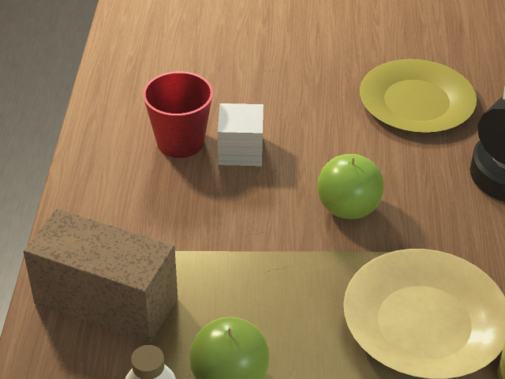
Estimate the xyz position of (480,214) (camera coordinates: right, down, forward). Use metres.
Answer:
(0.282, 0.031, 1.275)

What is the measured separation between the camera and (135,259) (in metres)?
1.095

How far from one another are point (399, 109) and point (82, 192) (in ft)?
1.467

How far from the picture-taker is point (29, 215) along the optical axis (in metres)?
2.346

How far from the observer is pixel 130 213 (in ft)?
4.167

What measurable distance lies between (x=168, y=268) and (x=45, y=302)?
15.3 cm

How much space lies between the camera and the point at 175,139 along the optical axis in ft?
4.310

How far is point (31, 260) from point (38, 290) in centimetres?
4.8

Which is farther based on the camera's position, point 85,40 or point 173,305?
point 85,40

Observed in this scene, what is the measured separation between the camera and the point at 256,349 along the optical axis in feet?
3.410

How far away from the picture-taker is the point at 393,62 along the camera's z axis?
1.473 m

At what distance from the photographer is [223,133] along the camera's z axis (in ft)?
4.254

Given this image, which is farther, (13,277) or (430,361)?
(13,277)

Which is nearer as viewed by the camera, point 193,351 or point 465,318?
point 193,351

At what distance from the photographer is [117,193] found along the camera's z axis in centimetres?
129.6

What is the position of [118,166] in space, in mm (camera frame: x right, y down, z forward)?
(-173, -30, 1332)

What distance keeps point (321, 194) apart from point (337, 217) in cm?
4.5
